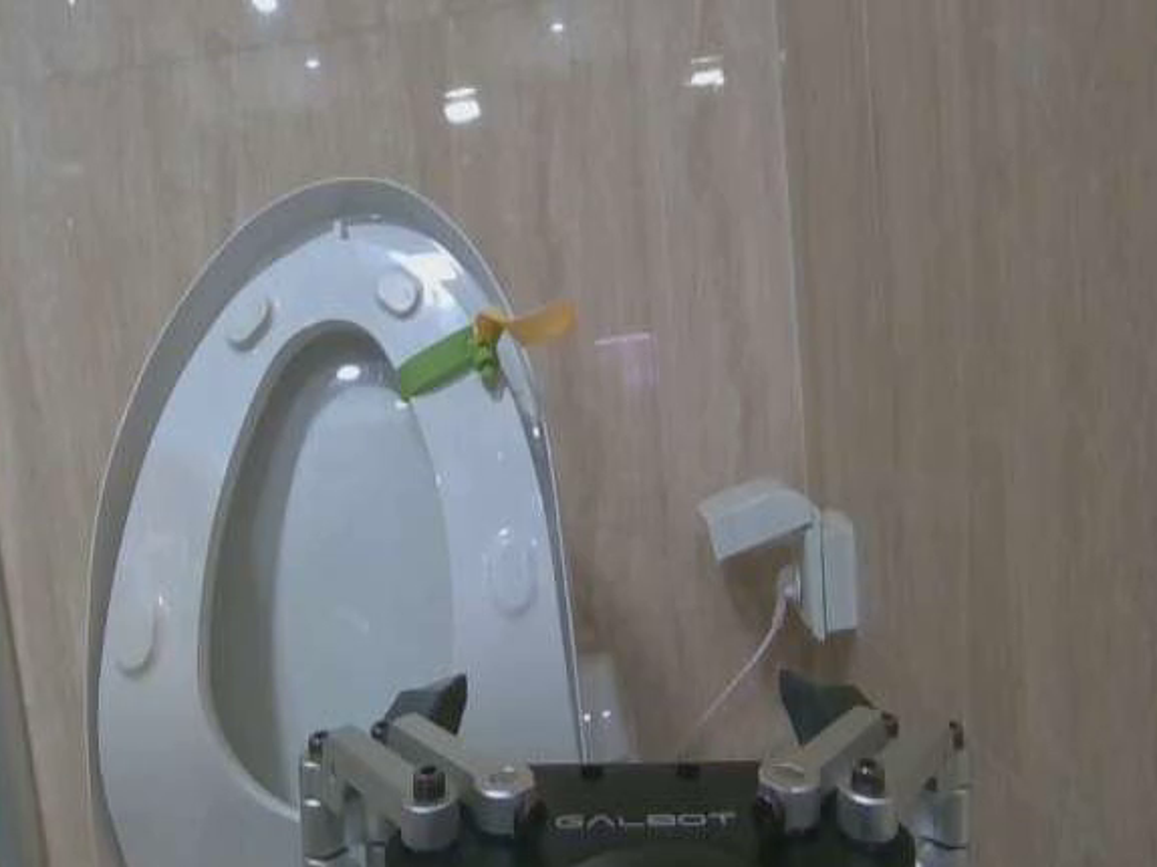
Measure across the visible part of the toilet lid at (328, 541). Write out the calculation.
Real size ≈ 38.0 cm
Opposite edges: (92, 568), (556, 516)
Size in the image = √((556 - 92)² + (568 - 516)²) = 467 px
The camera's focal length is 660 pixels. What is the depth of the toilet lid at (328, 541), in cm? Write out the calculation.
Depth = focal length × real size / size in the image = 660 × 38.0 / 467 = 53.7 cm
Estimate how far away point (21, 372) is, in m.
0.849
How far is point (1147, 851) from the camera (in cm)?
33.6
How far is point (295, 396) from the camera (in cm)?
57.2
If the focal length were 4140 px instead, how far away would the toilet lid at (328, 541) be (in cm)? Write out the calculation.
Depth = focal length × real size / size in the image = 4140 × 38.0 / 467 = 336.9 cm
